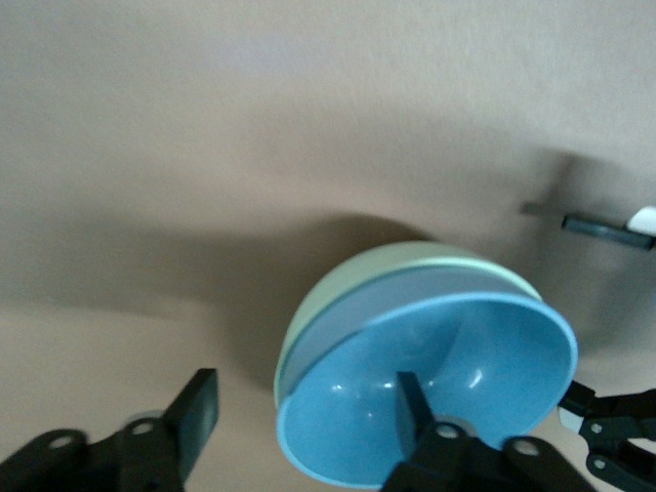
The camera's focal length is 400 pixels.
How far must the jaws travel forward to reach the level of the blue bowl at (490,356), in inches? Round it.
Approximately 2 in.
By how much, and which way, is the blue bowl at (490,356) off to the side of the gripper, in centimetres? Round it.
Right 10 cm.
